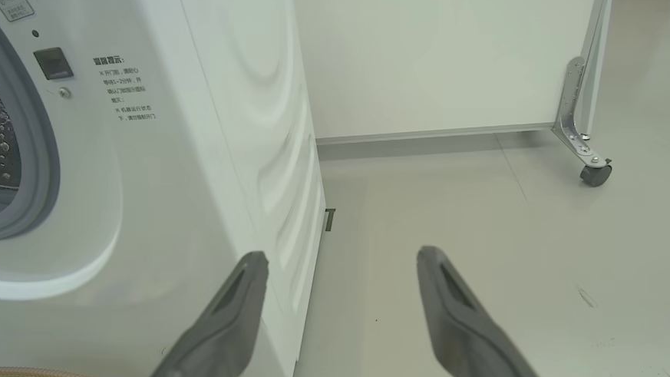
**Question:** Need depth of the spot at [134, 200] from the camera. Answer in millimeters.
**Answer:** approximately 327 mm

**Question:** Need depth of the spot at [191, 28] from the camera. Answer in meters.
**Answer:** approximately 0.292 m

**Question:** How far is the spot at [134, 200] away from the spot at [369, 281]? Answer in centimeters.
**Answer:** approximately 44.2 cm

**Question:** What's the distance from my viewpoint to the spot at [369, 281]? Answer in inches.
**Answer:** approximately 26.4 in

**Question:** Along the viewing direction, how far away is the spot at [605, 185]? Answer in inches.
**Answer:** approximately 31.9 in

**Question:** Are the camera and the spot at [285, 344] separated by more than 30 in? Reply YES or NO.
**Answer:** NO

